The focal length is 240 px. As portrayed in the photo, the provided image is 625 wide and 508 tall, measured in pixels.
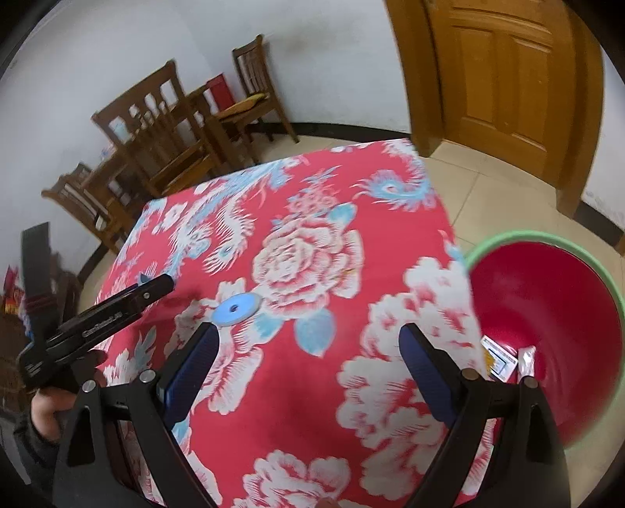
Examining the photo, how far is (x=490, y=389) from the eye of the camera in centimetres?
5.6

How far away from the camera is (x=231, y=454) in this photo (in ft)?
0.430

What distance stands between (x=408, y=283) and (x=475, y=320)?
63mm

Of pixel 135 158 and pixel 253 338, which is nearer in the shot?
pixel 253 338

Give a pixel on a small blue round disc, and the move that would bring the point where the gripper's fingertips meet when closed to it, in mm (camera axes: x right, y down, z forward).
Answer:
[237,309], offset (-69, 10, 83)

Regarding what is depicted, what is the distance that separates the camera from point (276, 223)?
27.5 cm

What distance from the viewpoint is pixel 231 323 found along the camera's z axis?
8.09 inches

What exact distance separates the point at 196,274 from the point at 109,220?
1578 mm

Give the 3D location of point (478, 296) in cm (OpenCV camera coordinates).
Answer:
(21.6, 4.8, 25.4)

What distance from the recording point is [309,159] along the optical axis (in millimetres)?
352

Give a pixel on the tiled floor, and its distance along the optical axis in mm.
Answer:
(468, 183), 952 mm

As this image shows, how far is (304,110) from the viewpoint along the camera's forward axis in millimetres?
1531

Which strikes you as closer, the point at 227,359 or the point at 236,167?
the point at 227,359

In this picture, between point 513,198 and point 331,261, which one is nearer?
point 331,261

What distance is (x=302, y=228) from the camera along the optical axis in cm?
25.4

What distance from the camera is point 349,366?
0.510 ft

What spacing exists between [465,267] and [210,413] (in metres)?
0.245

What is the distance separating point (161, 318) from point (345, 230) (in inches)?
9.22

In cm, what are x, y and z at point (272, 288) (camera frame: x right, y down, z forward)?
(-3.5, 2.7, 21.8)
